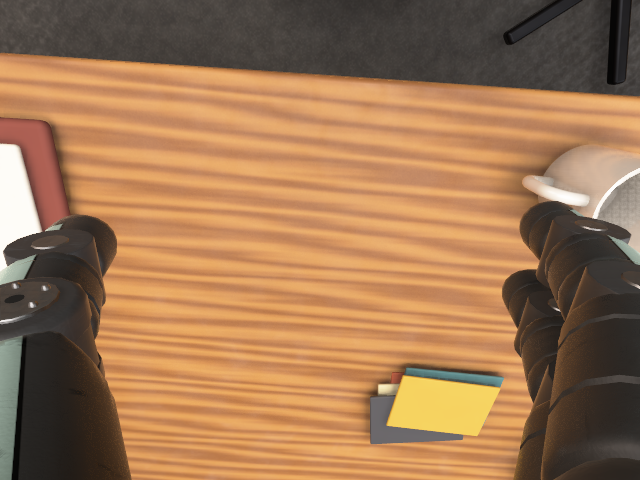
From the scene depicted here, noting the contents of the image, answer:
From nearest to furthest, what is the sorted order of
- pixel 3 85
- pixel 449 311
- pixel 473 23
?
1. pixel 3 85
2. pixel 449 311
3. pixel 473 23

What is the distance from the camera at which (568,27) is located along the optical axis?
3.293 feet

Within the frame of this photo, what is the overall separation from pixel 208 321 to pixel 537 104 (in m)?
0.42

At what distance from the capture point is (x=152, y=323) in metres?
0.46

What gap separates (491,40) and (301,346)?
990mm

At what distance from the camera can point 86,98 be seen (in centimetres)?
35.3

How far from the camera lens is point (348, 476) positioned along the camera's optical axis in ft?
1.91

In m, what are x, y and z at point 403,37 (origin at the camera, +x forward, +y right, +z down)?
(1.011, 0.224, -0.544)

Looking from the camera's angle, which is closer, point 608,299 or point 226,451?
point 608,299

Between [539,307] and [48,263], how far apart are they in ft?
0.51

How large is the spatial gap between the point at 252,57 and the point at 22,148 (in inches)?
31.22

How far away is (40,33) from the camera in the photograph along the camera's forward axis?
1.00m

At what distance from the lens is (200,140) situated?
37.0 centimetres

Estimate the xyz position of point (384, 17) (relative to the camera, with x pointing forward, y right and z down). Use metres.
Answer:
(0.991, 0.170, -0.586)

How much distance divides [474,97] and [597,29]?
3.219 ft

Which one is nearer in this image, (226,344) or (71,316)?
(71,316)

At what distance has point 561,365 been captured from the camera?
70mm

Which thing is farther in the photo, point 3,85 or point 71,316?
point 3,85

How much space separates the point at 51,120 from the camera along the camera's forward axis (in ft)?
1.19

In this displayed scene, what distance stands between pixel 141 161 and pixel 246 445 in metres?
0.42

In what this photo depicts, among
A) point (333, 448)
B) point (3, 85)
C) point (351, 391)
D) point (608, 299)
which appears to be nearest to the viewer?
point (608, 299)

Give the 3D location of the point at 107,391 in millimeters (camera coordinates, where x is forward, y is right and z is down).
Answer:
(76, -43, 31)

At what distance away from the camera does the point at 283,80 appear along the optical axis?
0.35 m
